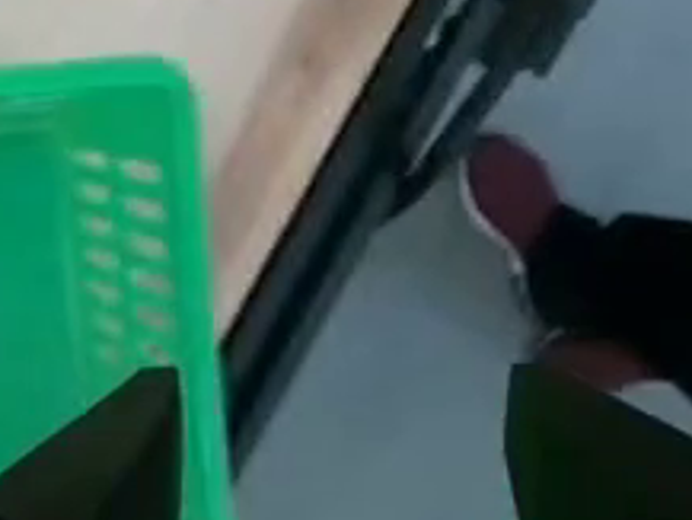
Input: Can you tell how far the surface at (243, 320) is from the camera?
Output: 24.9 cm
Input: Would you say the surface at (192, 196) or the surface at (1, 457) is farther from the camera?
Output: The surface at (1, 457)
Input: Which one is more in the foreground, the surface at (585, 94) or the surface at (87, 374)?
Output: The surface at (87, 374)
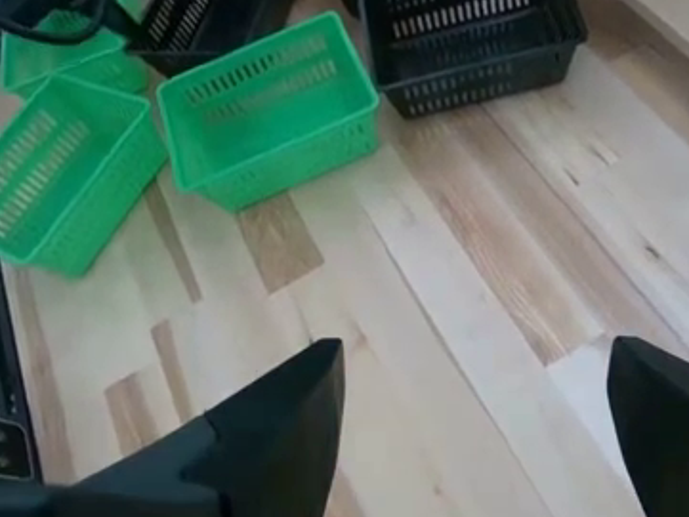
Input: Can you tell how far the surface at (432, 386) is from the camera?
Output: 38.5 cm
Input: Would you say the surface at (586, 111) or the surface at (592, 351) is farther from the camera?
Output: The surface at (586, 111)
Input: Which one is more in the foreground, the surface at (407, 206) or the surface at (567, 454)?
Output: The surface at (567, 454)
